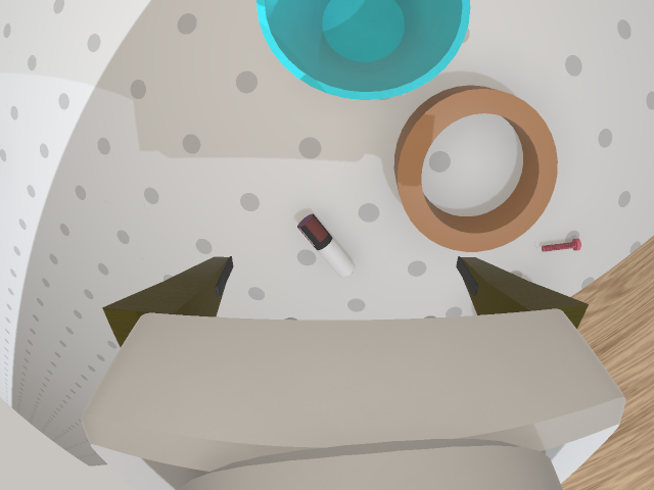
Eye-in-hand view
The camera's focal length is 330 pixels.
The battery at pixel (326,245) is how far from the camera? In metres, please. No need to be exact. 0.23 metres
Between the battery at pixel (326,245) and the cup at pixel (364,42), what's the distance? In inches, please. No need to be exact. 5 inches
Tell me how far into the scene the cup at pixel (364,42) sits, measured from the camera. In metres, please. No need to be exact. 0.17 metres
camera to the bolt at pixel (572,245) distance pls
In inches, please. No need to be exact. 8 inches
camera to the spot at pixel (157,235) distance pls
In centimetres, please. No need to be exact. 25 centimetres
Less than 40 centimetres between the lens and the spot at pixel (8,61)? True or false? True
